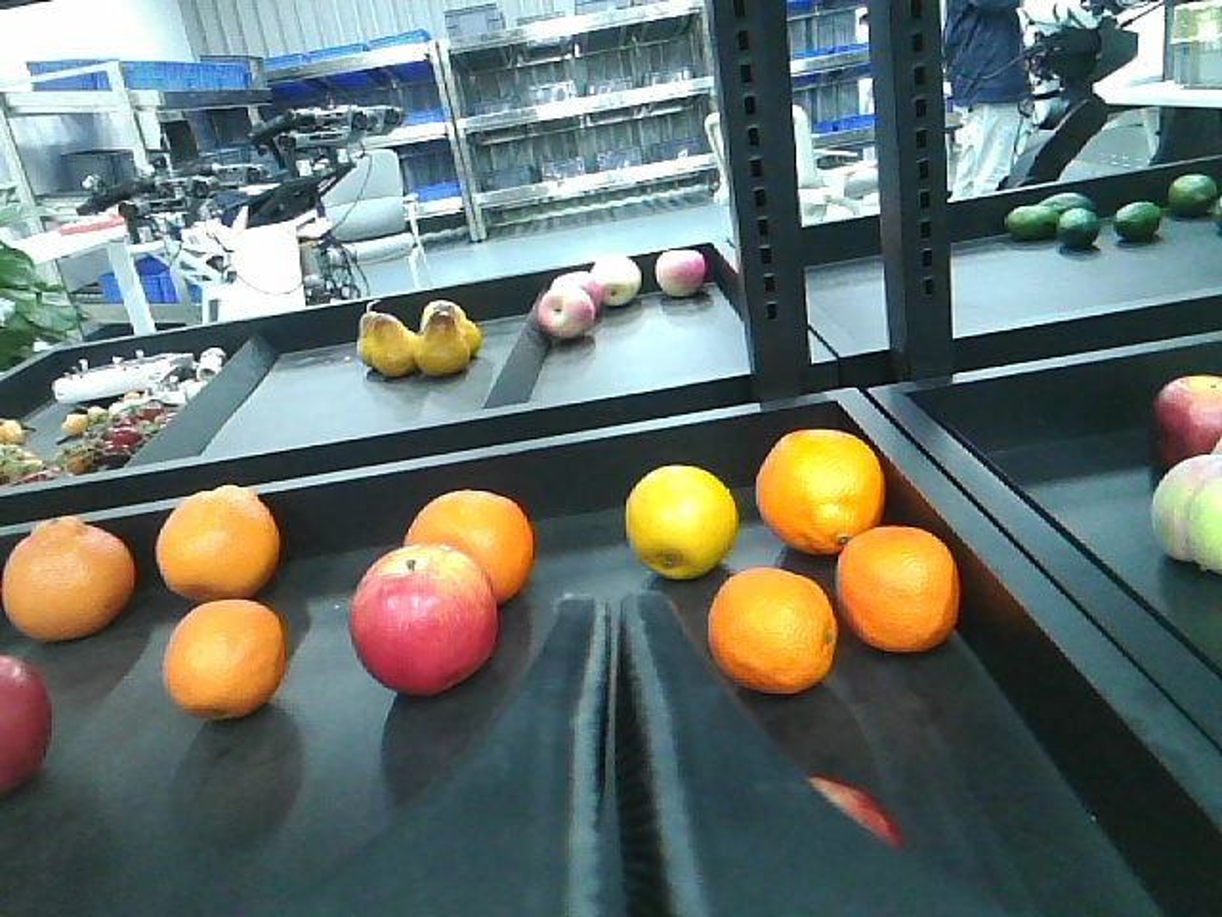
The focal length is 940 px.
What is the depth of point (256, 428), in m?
1.26
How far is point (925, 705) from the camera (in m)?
0.54
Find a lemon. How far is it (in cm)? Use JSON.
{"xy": [680, 514], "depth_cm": 68.2}
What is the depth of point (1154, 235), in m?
1.17
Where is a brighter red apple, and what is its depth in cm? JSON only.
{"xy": [422, 621], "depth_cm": 59.4}
